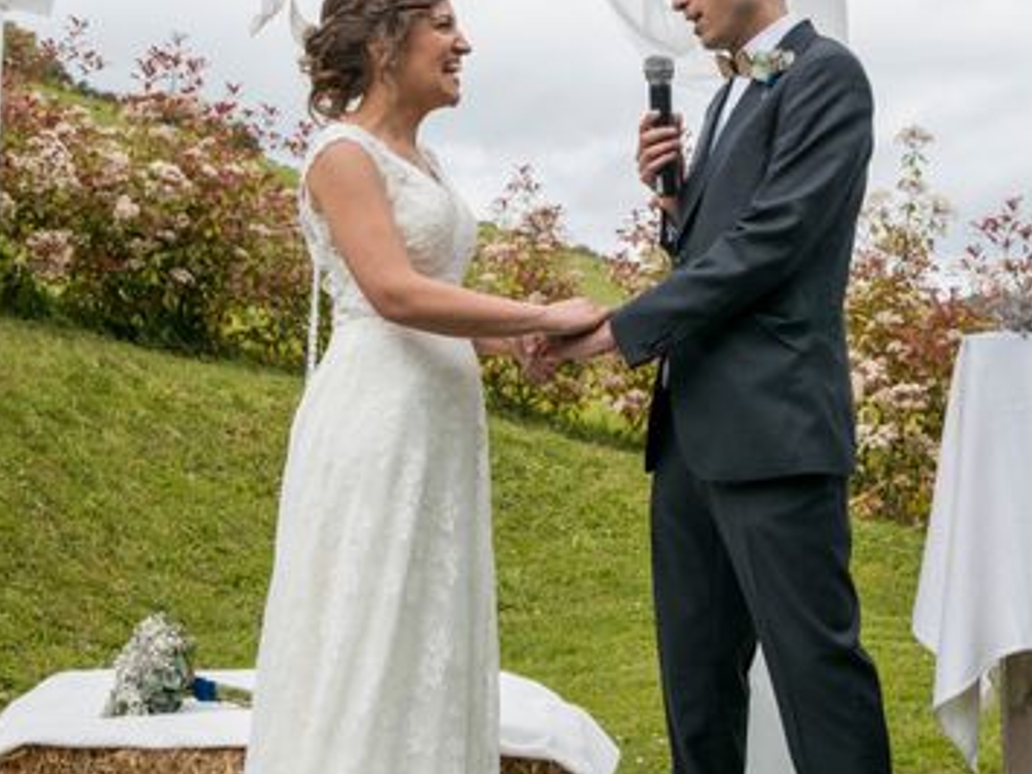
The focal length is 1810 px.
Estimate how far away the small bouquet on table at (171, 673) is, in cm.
397.9
